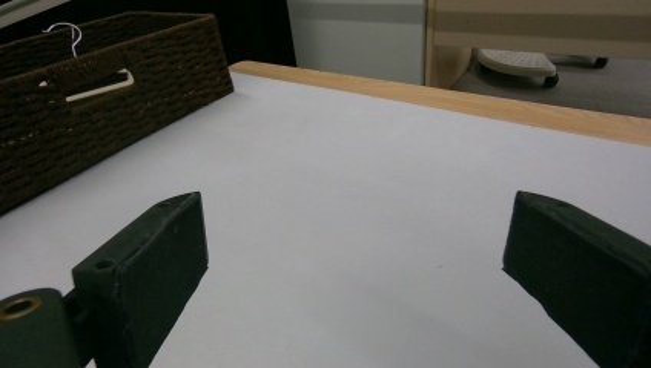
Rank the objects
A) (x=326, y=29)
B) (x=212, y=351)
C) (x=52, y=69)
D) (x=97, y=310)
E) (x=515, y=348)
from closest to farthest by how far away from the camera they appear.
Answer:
(x=97, y=310)
(x=515, y=348)
(x=212, y=351)
(x=52, y=69)
(x=326, y=29)

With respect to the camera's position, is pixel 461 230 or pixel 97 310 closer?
pixel 97 310

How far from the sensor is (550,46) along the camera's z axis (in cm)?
118.2

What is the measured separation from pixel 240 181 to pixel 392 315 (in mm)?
211

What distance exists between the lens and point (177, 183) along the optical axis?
37.1 cm

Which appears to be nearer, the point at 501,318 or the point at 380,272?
the point at 501,318

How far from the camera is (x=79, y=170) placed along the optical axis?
0.413 metres

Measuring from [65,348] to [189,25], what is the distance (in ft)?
1.653

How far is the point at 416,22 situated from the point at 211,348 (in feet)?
4.773

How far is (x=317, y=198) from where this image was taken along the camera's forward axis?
1.039 feet

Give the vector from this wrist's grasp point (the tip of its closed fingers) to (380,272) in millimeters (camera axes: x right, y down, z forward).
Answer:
(31, 58, 131)

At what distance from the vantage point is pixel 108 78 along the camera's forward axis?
16.47 inches

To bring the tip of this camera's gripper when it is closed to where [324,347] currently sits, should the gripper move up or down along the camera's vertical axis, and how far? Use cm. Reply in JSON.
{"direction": "down", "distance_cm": 9.5}

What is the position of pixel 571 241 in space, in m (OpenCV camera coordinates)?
(0.055, 0.013, 0.074)

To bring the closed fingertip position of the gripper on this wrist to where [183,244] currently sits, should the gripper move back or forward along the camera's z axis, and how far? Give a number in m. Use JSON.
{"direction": "back", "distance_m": 0.032}

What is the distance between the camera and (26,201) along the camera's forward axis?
1.266 feet

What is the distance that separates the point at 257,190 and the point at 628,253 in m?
0.302

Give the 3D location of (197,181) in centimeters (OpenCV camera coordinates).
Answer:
(-14.0, -0.2, 36.7)

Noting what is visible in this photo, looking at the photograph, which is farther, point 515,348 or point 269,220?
point 269,220

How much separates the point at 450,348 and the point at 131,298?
7.41 inches

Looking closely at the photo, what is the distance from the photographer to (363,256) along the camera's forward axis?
25.6 cm

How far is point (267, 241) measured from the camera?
28.3 cm

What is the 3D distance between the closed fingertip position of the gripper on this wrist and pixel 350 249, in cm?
15.8

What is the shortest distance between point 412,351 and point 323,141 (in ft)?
0.825

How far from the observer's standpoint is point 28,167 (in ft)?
1.219

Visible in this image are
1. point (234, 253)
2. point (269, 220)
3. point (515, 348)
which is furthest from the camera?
point (269, 220)

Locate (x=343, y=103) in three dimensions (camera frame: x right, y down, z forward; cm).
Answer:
(2.5, -11.1, 46.1)
